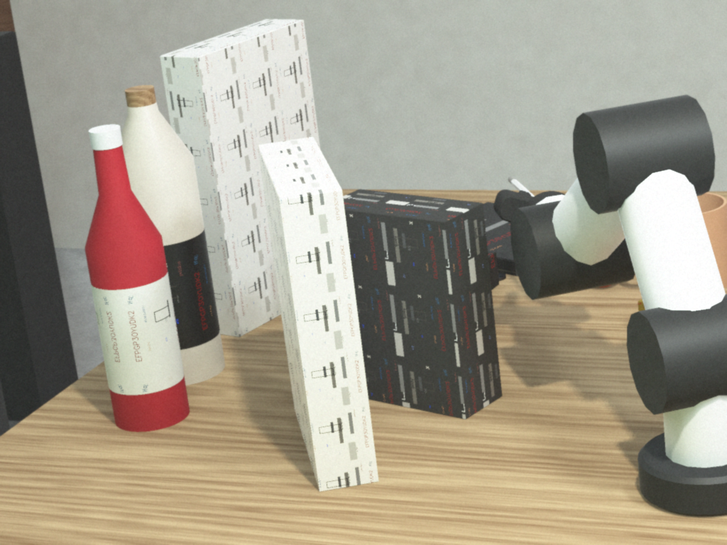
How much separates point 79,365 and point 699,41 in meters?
1.67

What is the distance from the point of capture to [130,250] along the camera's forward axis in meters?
1.73

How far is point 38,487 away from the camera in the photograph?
1.69 m

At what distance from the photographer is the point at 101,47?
502.0 centimetres

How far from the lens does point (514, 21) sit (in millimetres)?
4459

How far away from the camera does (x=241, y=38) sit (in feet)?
6.51

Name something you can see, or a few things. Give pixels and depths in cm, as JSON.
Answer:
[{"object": "bottle", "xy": [132, 299], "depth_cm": 174.4}]

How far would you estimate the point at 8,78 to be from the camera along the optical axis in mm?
3873

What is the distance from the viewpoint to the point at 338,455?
1600 millimetres

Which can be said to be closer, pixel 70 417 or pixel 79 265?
pixel 70 417

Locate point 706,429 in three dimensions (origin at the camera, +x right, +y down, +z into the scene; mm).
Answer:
(281, 129, 1474)

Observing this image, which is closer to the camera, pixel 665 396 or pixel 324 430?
pixel 665 396

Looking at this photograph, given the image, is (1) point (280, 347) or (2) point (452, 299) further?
(1) point (280, 347)

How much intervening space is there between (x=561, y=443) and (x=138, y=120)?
54.5cm

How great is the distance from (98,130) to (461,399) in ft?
1.42

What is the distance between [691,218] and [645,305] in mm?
81

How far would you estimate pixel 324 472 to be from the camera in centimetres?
160.3

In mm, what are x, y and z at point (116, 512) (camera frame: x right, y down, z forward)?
(-221, 216, 1618)
